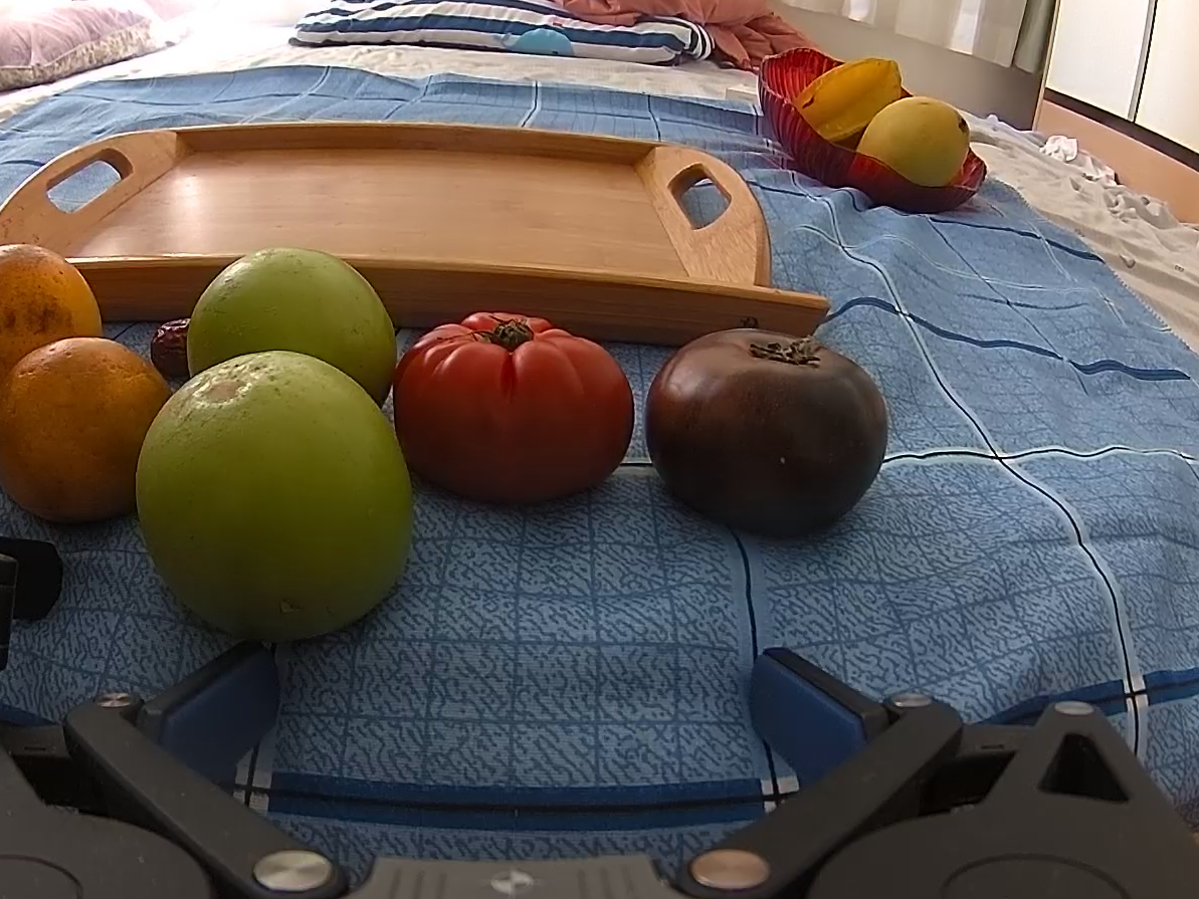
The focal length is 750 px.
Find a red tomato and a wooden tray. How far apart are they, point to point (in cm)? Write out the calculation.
Red tomato: pixel (515, 409), depth ~ 17.7 cm
Wooden tray: pixel (374, 208), depth ~ 36.2 cm
Difference in the image plane ~ 14.0 cm
Depth difference = 36.2 - 17.7 = 18.5 cm
Straight-line distance = sqrt(difference in the image plane**2 + depth difference**2) = sqrt(14.0**2 + 18.5**2) = 23.2 cm
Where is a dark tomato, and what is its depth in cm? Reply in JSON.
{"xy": [768, 429], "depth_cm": 17.2}
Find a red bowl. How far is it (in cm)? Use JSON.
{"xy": [816, 138], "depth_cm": 51.7}
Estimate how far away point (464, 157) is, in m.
0.447
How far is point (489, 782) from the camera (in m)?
0.136
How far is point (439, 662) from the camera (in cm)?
15.2
